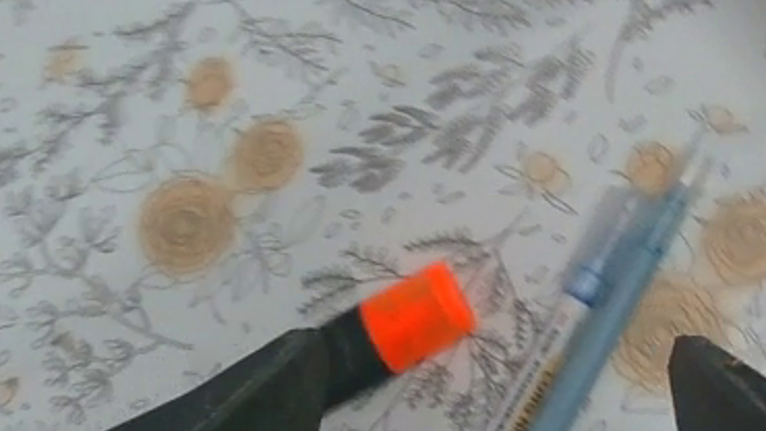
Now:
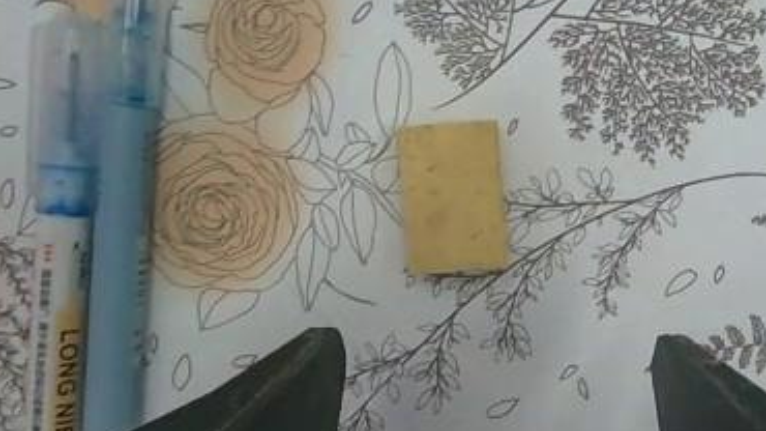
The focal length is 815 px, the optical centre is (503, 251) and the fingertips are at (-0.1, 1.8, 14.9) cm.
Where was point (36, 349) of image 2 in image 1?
[525, 375]
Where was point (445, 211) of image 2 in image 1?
out of view
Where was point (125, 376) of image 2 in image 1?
[568, 416]
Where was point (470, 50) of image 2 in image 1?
out of view
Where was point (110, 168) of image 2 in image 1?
[624, 284]
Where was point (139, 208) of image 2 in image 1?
[627, 316]
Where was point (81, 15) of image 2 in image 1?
[638, 189]
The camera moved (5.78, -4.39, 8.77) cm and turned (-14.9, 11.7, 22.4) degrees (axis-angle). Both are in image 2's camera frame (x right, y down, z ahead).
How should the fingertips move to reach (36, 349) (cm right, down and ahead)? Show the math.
In image 1: (525, 375)
Lens distortion: small
With the camera's turn undone = (525, 375) rotated by (14.9, -11.7, -22.4) degrees = (366, 181)
Shift in x = 366 - 36 = 330 px
Pixels from centre = 366 - 503 = -137 px
Depth = (focal length * move right - pixels from centre * move ahead) / shift = (815 * 5.78 - (-137) * 8.77) / 330 = (4710.7 - (-1201.49)) / 330 = 5912.19 / 330 = 17.9 cm
Right of the camera ~ -10.4 cm
Down from the camera ~ 2.2 cm
Offset = (right, down, depth) - fingertips = (-10.4, 2.2, 17.9) - (-0.1, 1.8, 14.9) = (-10.3, 0.4, 3.0) cm
If I closed now, would that point be between the fingertips? no
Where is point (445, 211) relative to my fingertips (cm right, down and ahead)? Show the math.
In image 1: out of view, so can't triangulate
Depth by eye ~ 17.5 cm
Right of the camera = (x - centre x) * depth / focal length = (445 - 503) * 17.5 / 815 = -1.2 cm
Down from the camera = (y - centre y) * depth / focal length = (211 - 251) * 17.5 / 815 = -0.9 cm
Offset = (right, down, depth) - fingertips = (-1.2, -0.9, 17.5) - (-0.1, 1.8, 14.9) = (-1.1, -2.7, 2.6) cm
If I closed now, would that point be between the fingertips? no
